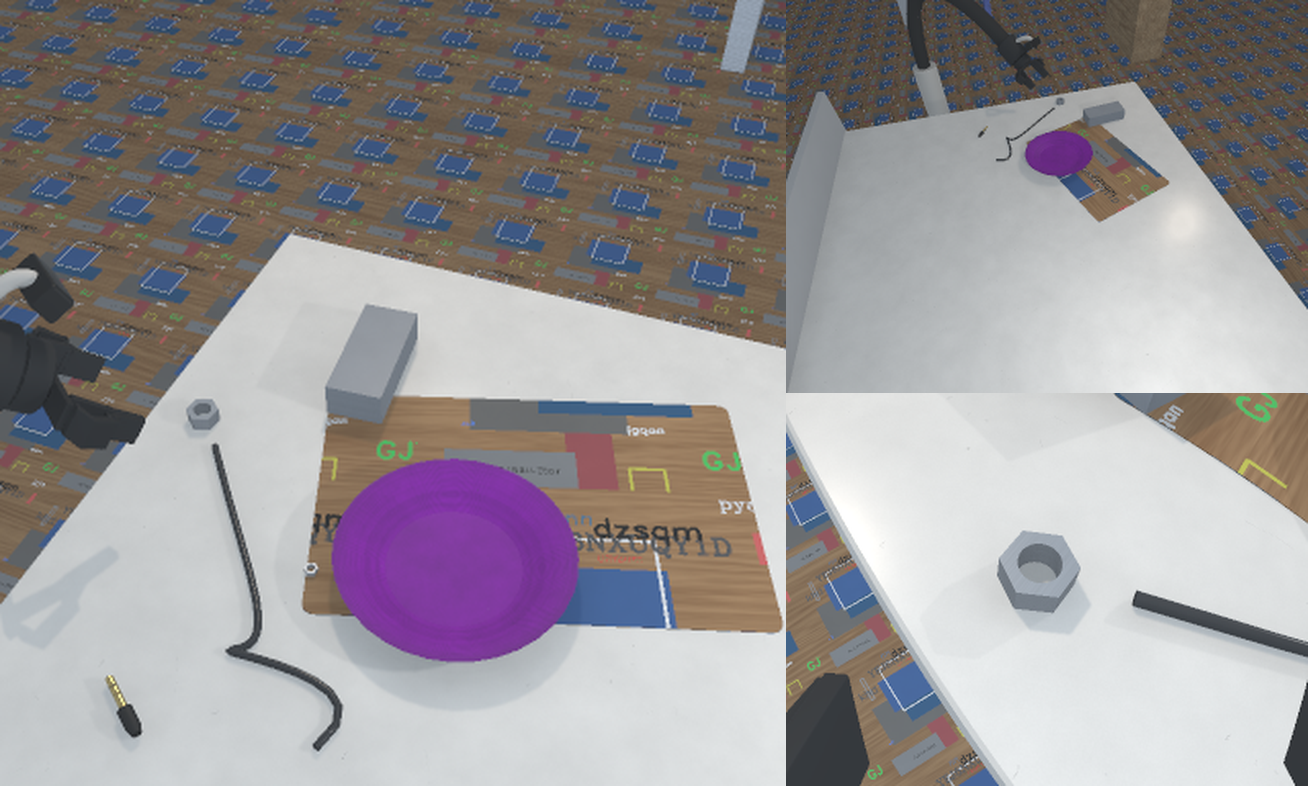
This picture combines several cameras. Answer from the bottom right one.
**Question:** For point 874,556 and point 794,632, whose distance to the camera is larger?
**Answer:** point 794,632

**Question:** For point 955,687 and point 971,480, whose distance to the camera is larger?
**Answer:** point 971,480

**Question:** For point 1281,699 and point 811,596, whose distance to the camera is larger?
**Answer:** point 811,596

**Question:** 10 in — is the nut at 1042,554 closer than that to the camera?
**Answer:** yes

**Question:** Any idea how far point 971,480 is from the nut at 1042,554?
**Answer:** about 1.9 in

